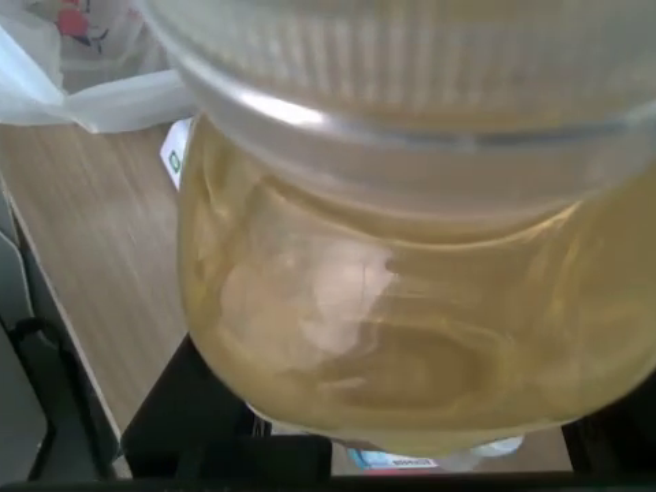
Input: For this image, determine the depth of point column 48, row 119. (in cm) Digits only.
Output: 40.7
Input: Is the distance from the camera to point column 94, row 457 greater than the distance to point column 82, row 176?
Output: yep
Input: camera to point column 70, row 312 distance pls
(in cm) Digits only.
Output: 36.3
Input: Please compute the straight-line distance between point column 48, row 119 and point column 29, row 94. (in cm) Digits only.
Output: 4.3
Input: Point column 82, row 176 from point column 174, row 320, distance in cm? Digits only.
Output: 15.3
